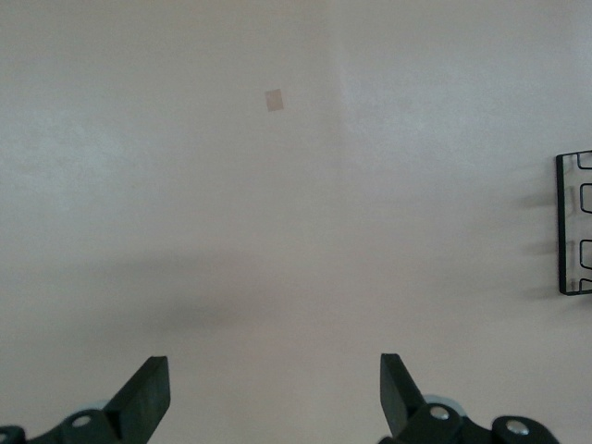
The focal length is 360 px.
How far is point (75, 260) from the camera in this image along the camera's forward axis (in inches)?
22.09

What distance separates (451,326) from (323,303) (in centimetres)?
21.5

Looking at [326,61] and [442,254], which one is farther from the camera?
[442,254]

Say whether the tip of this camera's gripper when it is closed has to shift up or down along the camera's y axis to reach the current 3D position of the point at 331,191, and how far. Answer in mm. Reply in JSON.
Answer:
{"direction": "up", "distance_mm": 116}

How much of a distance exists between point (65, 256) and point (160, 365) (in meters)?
0.519

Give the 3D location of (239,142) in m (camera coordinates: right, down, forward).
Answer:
(-0.090, -0.126, 0.542)

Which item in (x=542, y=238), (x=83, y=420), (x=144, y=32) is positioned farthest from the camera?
(x=542, y=238)

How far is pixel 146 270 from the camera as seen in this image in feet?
1.852

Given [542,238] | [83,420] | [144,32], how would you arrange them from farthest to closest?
[542,238], [144,32], [83,420]

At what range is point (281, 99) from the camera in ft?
1.756

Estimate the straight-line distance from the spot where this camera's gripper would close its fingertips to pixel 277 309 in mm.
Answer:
418

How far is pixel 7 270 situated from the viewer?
0.561 meters

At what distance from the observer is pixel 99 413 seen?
105 mm

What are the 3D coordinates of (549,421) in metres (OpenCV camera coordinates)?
(0.427, 0.333, 0.606)

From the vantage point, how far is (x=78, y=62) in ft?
1.720

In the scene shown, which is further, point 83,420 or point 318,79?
point 318,79

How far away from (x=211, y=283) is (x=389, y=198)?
1.019 feet

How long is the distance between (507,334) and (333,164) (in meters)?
0.401

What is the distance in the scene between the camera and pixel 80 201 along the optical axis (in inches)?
21.64

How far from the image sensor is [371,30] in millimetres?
525

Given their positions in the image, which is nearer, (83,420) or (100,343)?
(83,420)

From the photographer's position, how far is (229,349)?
1.910 feet

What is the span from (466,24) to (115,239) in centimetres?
62.4

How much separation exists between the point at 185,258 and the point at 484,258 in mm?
475

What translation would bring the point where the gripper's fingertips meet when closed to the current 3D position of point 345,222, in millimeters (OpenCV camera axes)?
(83, -68, 396)

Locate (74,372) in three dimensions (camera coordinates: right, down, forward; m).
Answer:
(-0.369, 0.240, 0.583)

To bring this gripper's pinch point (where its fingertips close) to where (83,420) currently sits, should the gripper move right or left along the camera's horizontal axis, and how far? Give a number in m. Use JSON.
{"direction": "left", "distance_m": 0.052}
